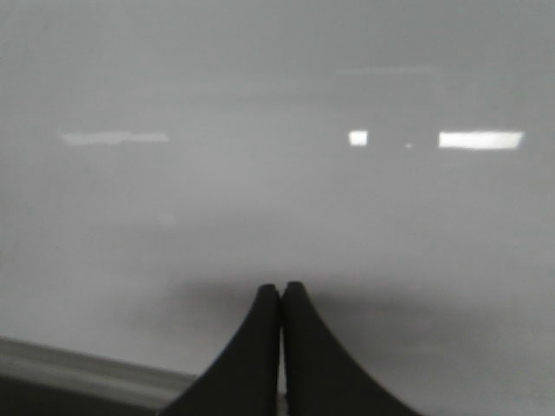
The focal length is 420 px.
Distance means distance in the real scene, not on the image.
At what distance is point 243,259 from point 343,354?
0.127 metres

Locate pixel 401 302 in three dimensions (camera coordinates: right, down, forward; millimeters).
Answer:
(54, 46, 190)

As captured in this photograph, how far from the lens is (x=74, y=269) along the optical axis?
22.2cm

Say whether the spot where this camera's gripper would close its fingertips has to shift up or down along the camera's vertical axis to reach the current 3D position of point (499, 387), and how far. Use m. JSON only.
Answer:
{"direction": "down", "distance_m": 0.048}

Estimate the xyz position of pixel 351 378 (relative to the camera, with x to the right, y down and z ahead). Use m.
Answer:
(0.012, 0.030, 0.071)

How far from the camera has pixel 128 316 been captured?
0.219m

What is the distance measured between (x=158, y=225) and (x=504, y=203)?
15.8 cm

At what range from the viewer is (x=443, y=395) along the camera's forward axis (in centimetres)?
18.6

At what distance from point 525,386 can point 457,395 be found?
28mm

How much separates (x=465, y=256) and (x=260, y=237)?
3.54 inches

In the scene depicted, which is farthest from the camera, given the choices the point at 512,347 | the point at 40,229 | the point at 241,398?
the point at 40,229

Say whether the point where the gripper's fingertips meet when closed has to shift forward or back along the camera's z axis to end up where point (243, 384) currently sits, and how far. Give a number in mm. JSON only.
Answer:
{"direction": "back", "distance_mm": 48}

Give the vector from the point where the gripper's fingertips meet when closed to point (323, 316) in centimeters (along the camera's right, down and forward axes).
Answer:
(1.9, 2.3, 8.0)

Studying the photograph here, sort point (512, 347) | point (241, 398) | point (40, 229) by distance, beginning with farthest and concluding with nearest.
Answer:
point (40, 229) → point (512, 347) → point (241, 398)

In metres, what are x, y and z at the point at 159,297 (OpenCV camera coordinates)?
(-0.061, 0.050, 0.214)

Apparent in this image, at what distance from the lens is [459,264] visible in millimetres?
182

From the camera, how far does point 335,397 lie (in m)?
0.065

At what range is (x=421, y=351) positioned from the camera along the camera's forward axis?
188mm

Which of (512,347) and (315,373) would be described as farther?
(512,347)

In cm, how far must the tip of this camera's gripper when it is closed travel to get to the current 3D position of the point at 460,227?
10.1

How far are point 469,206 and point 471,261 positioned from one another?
2.3 centimetres

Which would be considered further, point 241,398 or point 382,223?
point 382,223

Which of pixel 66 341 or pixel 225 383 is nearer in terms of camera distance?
pixel 225 383

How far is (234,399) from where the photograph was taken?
2.55 inches

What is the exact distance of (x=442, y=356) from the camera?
0.613 feet

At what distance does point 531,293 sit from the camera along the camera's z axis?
0.177 metres
